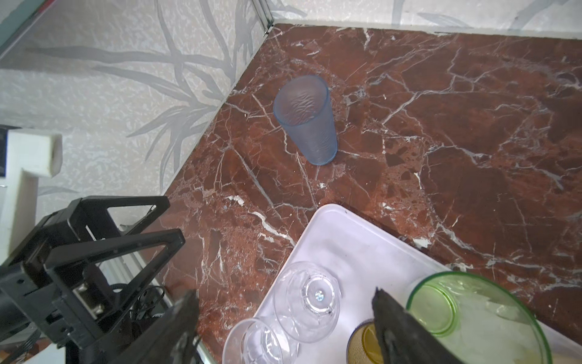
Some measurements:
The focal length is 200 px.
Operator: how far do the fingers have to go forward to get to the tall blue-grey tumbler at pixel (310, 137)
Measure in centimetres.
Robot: 24.0 centimetres.
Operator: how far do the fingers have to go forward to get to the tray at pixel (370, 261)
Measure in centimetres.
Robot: 16.9 centimetres.
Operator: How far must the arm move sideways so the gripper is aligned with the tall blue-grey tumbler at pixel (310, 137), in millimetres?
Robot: 37 millimetres to the right.
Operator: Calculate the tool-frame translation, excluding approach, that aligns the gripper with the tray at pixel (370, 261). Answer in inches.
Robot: 5.1 inches to the right, then 5.9 inches down.
